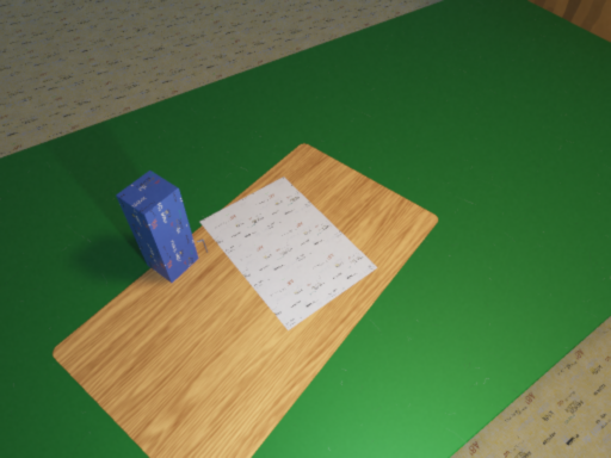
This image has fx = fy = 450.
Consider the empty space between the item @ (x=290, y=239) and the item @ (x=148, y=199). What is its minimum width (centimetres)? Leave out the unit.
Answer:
5
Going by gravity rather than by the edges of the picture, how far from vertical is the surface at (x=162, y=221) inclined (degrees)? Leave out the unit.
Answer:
0
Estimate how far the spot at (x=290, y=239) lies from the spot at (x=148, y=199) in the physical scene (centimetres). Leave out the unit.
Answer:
30
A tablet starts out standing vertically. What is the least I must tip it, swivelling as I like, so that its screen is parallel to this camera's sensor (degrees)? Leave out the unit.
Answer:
52
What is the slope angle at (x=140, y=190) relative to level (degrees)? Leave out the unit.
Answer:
0
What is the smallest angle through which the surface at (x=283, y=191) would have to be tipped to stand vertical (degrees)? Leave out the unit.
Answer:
90
